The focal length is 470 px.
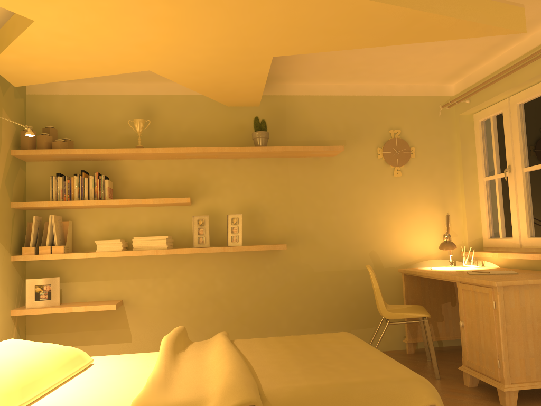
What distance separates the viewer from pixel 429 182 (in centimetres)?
431

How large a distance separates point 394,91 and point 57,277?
3313 mm

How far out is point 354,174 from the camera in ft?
13.9

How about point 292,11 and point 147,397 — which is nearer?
point 147,397

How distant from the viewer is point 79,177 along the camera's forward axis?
3.67 meters

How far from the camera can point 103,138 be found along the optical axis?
3944 mm

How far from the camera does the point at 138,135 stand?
399 centimetres

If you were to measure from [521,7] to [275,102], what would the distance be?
2.00 meters

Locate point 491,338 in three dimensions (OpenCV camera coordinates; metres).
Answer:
(1.32, 0.81, 2.81)

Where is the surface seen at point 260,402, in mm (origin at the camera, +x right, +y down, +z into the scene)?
(-37, 721, 1694)

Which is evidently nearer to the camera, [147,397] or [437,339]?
[147,397]

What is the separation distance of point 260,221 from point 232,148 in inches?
27.4

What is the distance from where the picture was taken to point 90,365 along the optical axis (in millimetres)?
2513

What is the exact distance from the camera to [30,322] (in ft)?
12.3

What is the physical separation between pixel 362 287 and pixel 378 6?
8.26ft

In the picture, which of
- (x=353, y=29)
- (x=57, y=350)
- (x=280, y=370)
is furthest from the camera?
(x=353, y=29)

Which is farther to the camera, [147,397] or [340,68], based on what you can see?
[340,68]

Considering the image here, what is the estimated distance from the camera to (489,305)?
2.82 m

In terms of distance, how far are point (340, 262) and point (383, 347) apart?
838 millimetres

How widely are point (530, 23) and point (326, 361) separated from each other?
2640mm

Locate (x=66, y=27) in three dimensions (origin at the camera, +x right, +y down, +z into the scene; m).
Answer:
(-1.06, -0.91, 2.43)

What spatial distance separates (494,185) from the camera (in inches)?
161

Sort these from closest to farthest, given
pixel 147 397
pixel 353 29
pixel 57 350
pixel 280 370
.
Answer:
pixel 147 397
pixel 280 370
pixel 57 350
pixel 353 29
